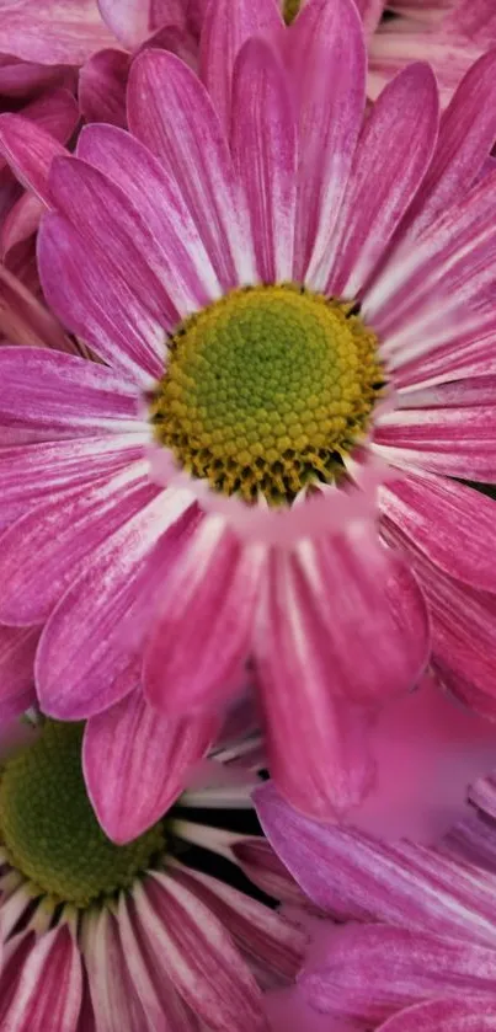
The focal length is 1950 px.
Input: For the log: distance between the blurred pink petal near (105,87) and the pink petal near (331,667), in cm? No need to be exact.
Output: ~6 cm.
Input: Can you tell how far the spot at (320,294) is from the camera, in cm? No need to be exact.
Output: ~17 cm.
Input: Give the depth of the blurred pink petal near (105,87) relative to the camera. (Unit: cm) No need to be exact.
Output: ~17 cm.
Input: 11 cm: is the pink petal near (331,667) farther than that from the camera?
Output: Yes.
